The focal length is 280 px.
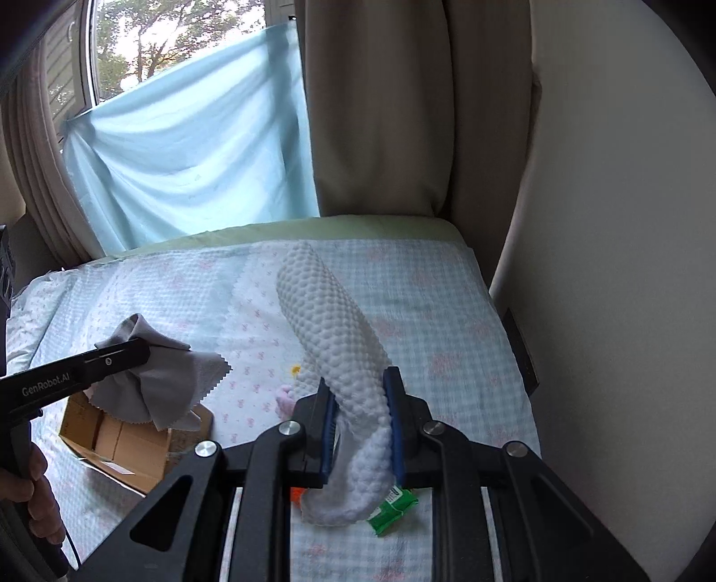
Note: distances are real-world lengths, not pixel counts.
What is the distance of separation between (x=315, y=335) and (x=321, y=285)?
0.075ft

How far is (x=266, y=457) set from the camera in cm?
6.1

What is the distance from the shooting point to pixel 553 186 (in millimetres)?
448

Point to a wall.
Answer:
(626, 268)

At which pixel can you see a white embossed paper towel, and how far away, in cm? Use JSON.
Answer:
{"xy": [330, 322], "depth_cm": 11.0}

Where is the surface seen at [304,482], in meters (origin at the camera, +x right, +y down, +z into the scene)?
(-0.014, 0.048, 0.063)

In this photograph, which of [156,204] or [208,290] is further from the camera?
[156,204]

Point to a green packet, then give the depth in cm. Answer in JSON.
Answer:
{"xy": [393, 505], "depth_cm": 26.0}

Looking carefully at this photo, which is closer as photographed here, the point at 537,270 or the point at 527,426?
the point at 527,426

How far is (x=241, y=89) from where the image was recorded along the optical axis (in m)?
0.618

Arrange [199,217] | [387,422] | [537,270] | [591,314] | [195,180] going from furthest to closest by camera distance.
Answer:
1. [199,217]
2. [195,180]
3. [537,270]
4. [591,314]
5. [387,422]

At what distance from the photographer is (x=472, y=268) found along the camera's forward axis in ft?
1.869

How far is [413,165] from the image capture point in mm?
613

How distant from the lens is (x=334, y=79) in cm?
47.2

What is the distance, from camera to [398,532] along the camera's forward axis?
259 mm

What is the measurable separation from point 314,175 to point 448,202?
0.387 m

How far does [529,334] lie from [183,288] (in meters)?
0.895

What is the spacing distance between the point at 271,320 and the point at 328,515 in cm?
46.0

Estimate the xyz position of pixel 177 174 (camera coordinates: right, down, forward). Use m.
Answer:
(-0.700, -0.511, 0.804)

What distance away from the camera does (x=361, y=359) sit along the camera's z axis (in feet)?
0.341
